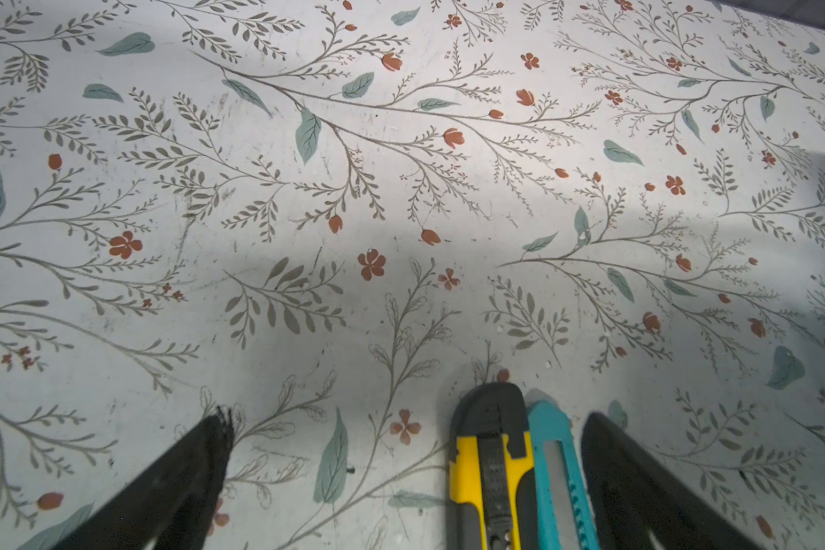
- claw tip to the teal utility knife at [549, 421] distance: 12.2 centimeters
